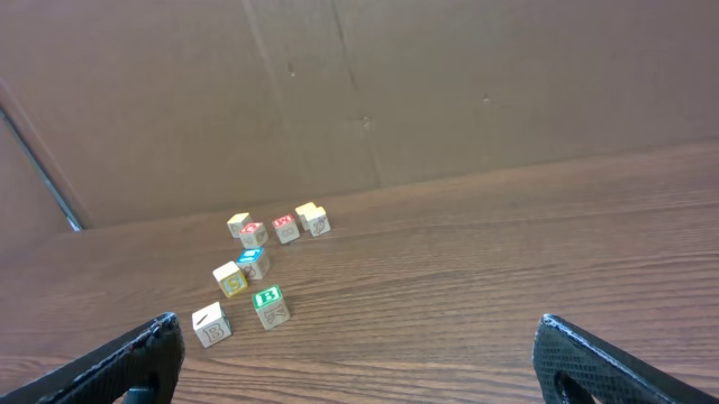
approach-axis distance from fingertips to the cream hammer-marked cube at 228,274 (m) = 0.307
fingertip-to-cream hammer-marked cube at 228,274 lateral offset (m; count left as positive) = 0.164
